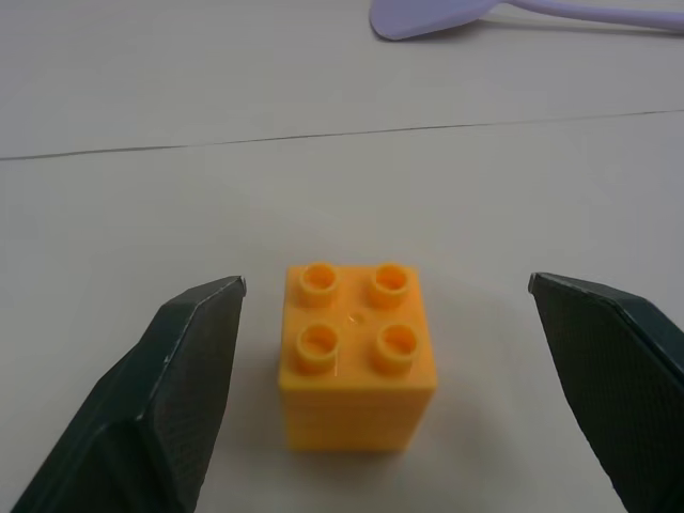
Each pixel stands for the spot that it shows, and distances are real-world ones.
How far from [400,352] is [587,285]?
0.040 meters

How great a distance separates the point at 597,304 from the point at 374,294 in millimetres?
42

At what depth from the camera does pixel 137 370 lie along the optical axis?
0.060 meters

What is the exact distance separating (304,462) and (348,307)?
0.128ft

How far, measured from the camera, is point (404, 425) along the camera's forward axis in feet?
0.305

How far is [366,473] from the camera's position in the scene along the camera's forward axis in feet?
0.322

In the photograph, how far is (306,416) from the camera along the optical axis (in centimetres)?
8.8

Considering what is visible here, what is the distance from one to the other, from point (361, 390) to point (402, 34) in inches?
9.61

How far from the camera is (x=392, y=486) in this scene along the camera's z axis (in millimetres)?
96

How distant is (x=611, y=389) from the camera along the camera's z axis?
0.069 metres

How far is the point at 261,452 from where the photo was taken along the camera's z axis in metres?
0.096

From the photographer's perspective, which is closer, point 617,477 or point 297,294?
point 617,477

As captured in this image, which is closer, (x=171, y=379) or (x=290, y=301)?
(x=171, y=379)

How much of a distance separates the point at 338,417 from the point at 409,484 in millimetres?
25

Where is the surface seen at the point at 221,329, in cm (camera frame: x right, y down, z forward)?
(-2.4, 1.5, 8.6)

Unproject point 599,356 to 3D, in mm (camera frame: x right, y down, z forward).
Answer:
(45, 17, 73)

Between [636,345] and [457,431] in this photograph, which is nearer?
[636,345]

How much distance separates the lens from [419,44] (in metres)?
0.257

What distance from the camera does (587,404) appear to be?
0.076 metres

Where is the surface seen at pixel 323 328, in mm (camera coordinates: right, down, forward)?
(-4, 14, 83)
